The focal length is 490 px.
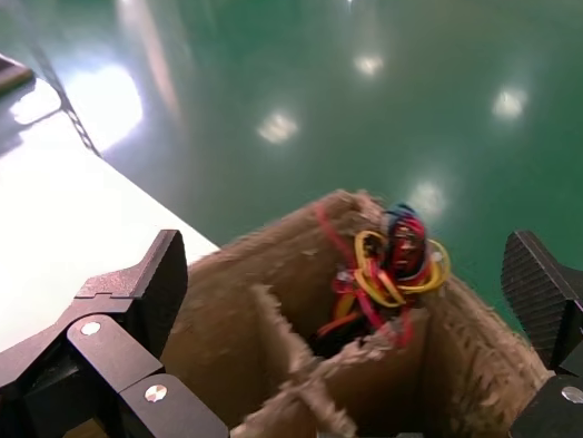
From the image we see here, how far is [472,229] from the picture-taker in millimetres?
1680

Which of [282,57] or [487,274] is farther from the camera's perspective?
[282,57]

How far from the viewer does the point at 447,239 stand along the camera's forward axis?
1665 mm

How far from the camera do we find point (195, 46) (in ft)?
9.477

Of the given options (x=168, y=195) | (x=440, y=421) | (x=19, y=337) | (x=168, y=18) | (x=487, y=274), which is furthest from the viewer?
(x=168, y=18)

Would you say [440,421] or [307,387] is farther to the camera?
[440,421]

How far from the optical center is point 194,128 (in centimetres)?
231.4

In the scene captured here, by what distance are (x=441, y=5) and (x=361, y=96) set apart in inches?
42.63

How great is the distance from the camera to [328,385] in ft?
0.975

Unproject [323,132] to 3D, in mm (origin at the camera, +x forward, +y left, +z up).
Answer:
(2161, -144, 388)

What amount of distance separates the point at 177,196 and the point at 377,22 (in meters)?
1.633

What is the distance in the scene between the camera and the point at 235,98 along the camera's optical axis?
8.021 feet

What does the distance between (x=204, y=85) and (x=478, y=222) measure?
159.6 cm

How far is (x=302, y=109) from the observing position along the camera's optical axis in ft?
7.543

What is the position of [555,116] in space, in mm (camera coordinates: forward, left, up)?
(2016, -1132, 439)

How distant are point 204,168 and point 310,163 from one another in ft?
1.519

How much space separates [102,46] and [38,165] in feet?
8.010

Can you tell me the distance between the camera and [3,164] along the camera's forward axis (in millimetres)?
939

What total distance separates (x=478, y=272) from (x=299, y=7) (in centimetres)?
221.7

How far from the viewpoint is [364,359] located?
11.86 inches

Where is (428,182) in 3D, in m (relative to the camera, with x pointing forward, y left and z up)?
(1.861, -0.534, 0.143)

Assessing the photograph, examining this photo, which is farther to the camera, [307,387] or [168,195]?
[168,195]

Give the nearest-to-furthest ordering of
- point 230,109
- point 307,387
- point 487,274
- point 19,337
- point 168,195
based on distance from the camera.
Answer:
point 307,387 → point 19,337 → point 487,274 → point 168,195 → point 230,109
